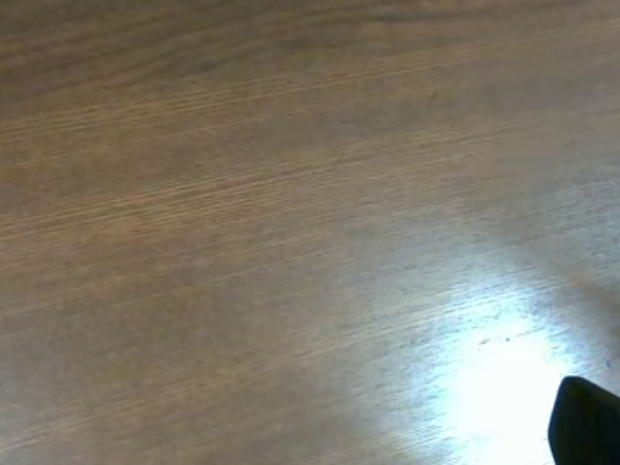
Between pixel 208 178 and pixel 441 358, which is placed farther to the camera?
pixel 441 358

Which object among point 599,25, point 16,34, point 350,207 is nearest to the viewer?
point 16,34

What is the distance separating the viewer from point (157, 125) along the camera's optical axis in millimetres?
289

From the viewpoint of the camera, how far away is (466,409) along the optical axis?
1.196 ft

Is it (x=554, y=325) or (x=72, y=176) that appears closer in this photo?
(x=72, y=176)

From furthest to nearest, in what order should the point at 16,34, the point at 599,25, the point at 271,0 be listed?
the point at 599,25
the point at 271,0
the point at 16,34

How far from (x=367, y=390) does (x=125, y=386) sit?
139 mm

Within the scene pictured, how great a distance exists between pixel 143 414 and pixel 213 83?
0.599ft

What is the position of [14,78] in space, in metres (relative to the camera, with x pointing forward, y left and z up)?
(0.267, 0.145, 0.076)

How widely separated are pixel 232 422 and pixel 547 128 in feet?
0.835

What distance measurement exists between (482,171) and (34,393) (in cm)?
27.9

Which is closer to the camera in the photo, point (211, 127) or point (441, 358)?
point (211, 127)

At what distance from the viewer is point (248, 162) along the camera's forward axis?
0.305 metres

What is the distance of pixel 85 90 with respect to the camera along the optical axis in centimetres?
27.7

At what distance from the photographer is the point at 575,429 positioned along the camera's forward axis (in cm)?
9.2

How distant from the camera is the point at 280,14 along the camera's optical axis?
29.9cm

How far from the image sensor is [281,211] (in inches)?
12.36

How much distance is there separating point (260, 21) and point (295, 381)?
0.200m

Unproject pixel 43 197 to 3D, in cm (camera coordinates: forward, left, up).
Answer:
(27.9, 13.5, 1.8)

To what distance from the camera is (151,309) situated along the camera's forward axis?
0.989ft

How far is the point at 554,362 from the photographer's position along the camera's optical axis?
37.8 centimetres

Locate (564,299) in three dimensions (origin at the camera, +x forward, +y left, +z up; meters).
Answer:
(0.373, -0.161, -0.042)

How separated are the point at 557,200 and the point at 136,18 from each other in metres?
0.269
